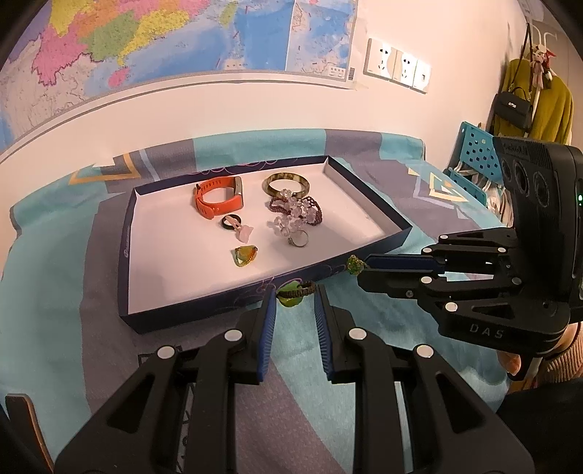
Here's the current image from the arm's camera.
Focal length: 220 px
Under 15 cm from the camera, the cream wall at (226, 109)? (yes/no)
No
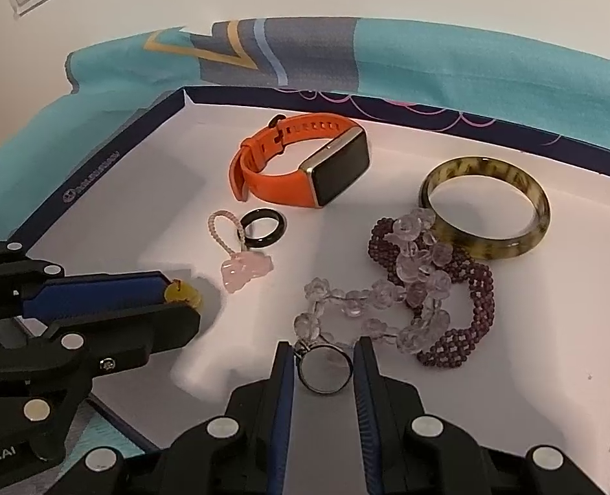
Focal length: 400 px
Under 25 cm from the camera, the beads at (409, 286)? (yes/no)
Yes
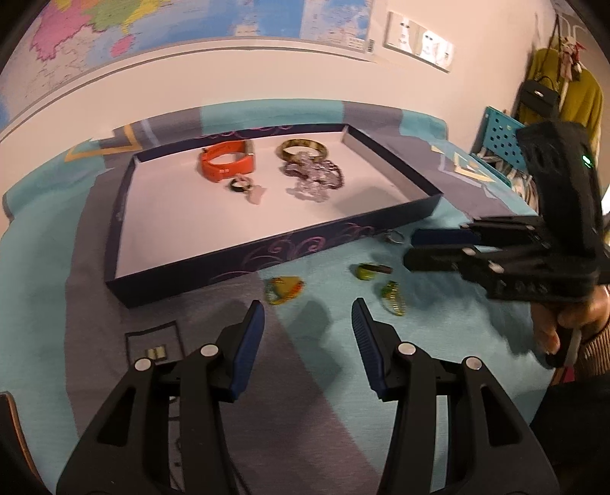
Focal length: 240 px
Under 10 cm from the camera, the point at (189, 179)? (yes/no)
No
